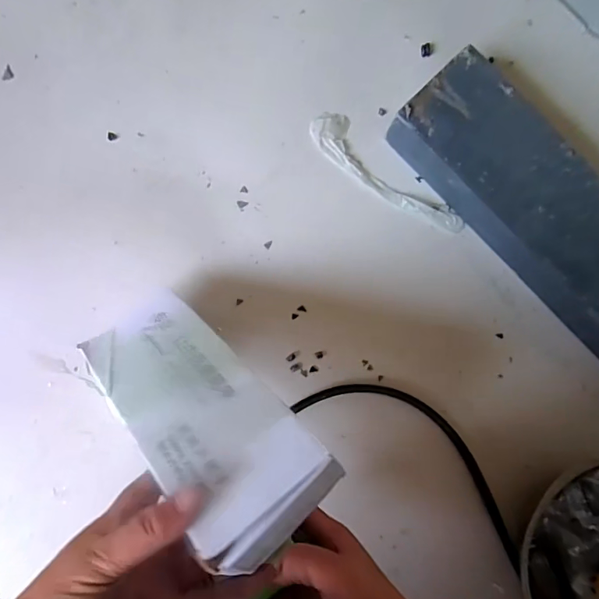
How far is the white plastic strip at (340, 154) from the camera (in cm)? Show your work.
Opposite edges: (320, 114), (454, 233)
Actual size ≈ 18.4 cm
Size in the image = √((454 - 320)² + (233 - 114)²) = 179 px
Focal length ≈ 460 px
Distance from the camera = focal length × actual size / size in the image = 460 × 18.4 / 179 = 47.3 cm
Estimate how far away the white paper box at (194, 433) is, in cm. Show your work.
Opposite edges: (105, 331), (291, 536)
Actual size ≈ 20.1 cm
Size in the image = √((291 - 105)² + (536 - 331)²) = 277 px
Distance from the camera = focal length × actual size / size in the image = 460 × 20.1 / 277 = 33.4 cm
